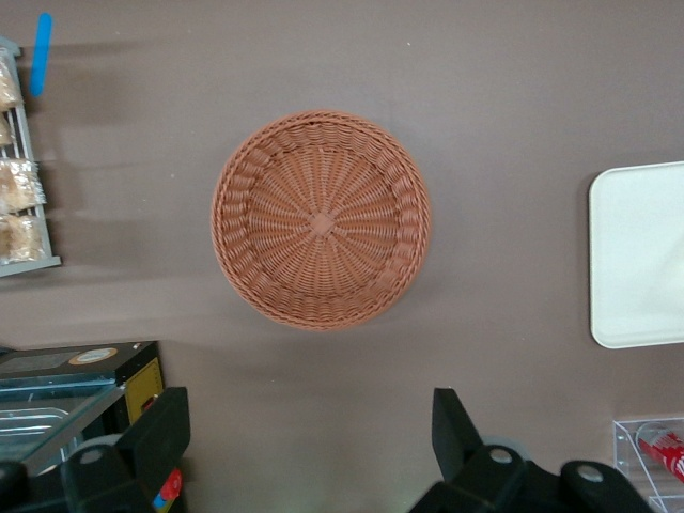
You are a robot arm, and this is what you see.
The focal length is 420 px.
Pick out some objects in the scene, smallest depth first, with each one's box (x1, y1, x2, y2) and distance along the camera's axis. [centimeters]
1. black yellow box: [0, 341, 164, 436], 57.3 cm
2. clear plastic snack package: [0, 158, 46, 214], 57.8 cm
3. clear plastic snack package: [0, 215, 45, 264], 58.2 cm
4. blue plastic stick: [30, 13, 52, 96], 58.3 cm
5. gray wire rack: [0, 36, 61, 277], 58.4 cm
6. white rectangular tray: [589, 162, 684, 348], 59.0 cm
7. round wicker basket: [212, 111, 431, 331], 59.8 cm
8. clear plastic bin: [613, 418, 684, 513], 65.3 cm

